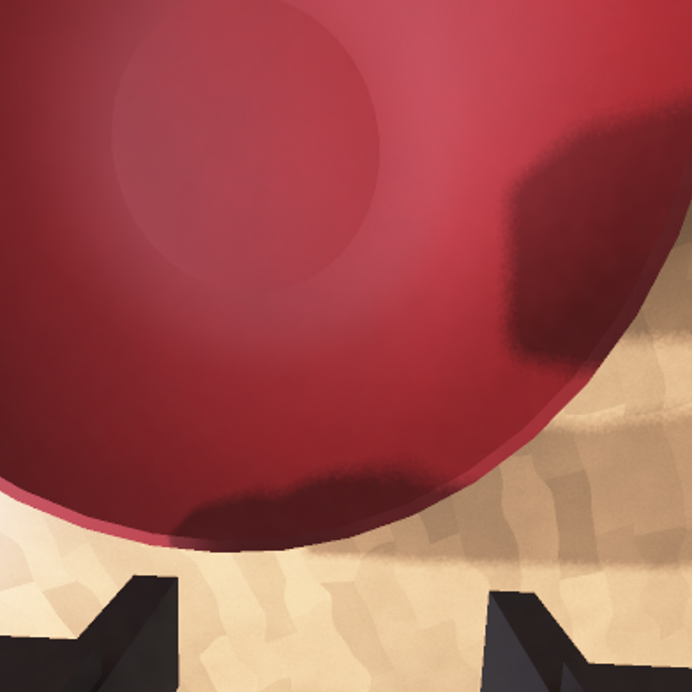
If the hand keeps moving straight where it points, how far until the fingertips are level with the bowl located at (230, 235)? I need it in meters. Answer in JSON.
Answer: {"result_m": 0.040}
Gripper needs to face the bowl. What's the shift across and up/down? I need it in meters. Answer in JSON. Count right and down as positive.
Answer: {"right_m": -0.026, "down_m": -0.085}
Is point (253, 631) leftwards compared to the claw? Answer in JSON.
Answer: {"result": true}
